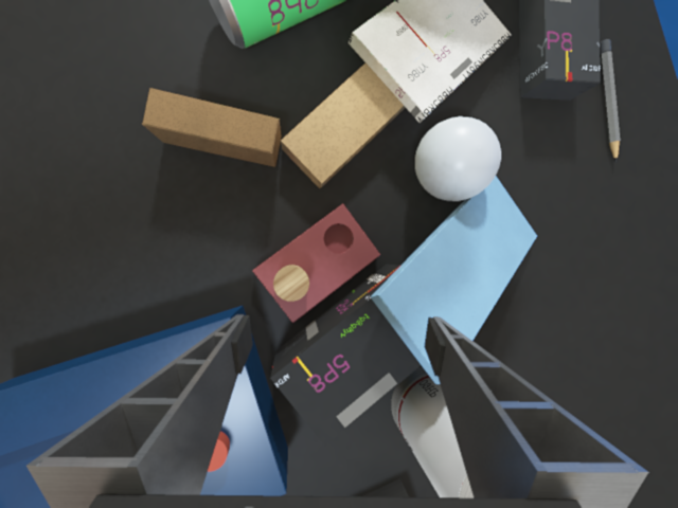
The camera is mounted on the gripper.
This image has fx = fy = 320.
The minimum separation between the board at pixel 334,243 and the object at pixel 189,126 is 5.2 centimeters.
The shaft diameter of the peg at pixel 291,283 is 2.3 centimeters.
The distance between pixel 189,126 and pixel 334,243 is 12.1 centimeters.
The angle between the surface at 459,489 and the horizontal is 89 deg.
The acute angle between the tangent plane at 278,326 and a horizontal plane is 0 deg.
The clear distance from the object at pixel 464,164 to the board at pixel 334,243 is 5.4 centimeters.
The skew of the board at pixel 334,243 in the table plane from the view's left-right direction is 37 deg.
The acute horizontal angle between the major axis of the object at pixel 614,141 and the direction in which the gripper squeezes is 83 deg.
